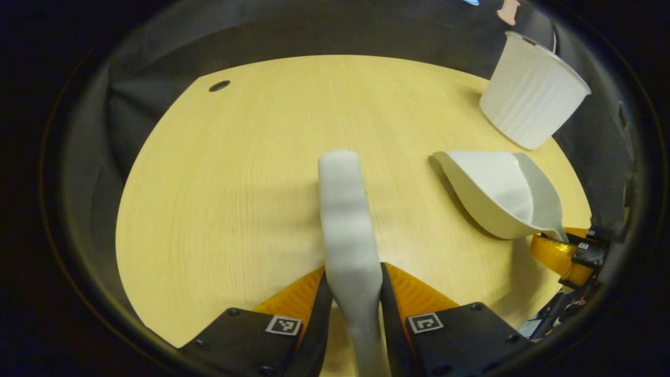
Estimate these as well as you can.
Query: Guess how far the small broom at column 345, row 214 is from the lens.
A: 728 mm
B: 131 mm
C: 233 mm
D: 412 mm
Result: B: 131 mm
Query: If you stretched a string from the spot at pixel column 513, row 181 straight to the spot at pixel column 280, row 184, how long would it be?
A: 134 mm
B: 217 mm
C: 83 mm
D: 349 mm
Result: D: 349 mm
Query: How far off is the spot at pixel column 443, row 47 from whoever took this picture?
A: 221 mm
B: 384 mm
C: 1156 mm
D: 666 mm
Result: B: 384 mm
